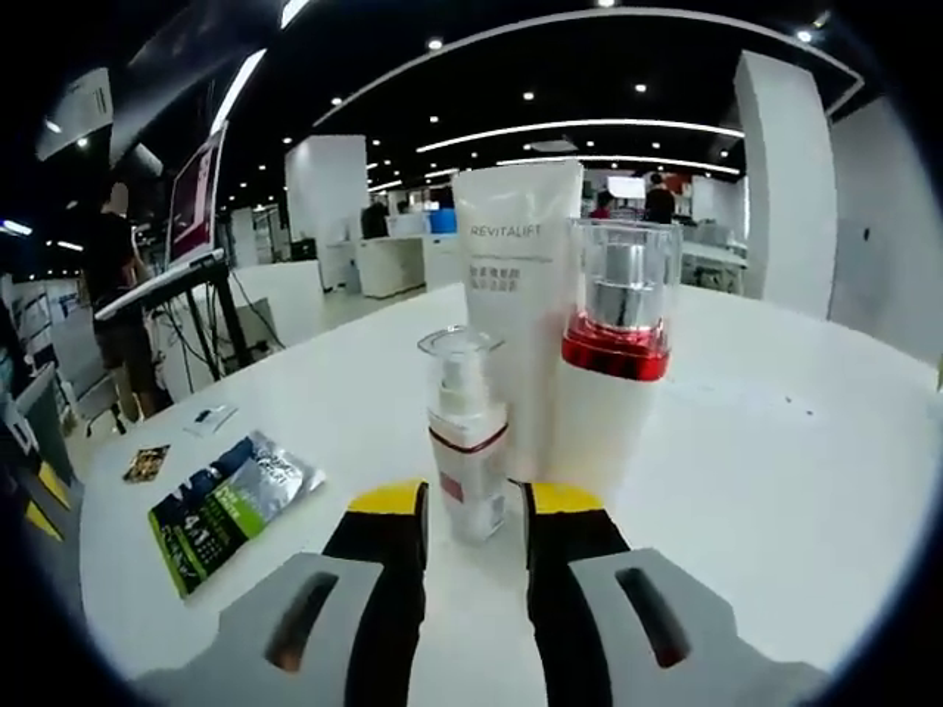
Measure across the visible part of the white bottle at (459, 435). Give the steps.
Actual span: about 3.1 cm
Opposite edges: (433, 438), (506, 430)
Span in pixels = sqrt((506 - 433)^2 + (438 - 430)^2) = 73 px
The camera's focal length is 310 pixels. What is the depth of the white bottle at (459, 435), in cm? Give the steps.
Depth = focal length * actual span / span in pixels = 310 * 3.1 / 73 = 13.2 cm
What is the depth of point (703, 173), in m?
3.875
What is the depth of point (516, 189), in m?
0.108
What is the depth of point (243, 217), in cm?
388.4
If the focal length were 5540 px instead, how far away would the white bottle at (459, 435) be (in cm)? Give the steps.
Depth = focal length * actual span / span in pixels = 5540 * 3.1 / 73 = 235.3 cm
